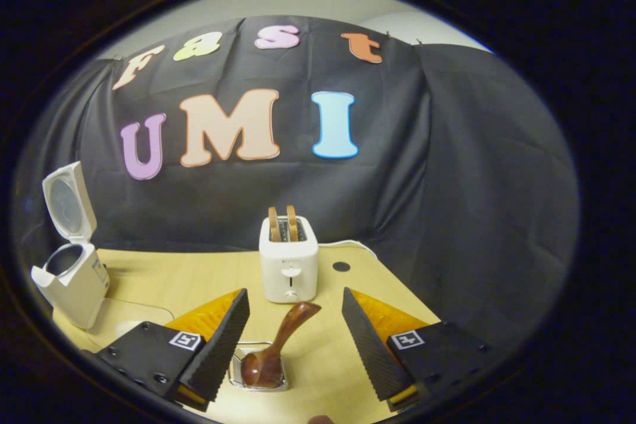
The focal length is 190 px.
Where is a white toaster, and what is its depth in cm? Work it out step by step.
Location: (288, 261)
Endpoints: (259, 255), (318, 255)
Size in pixels = 318 - 259 = 59 px
True size ≈ 11.4 cm
Depth = focal length * true size / size in pixels = 190 * 11.4 / 59 = 36.7 cm
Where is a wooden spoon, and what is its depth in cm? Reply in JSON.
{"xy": [275, 347], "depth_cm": 18.8}
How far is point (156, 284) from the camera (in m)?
0.401
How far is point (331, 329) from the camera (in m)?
0.329
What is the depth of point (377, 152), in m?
0.641
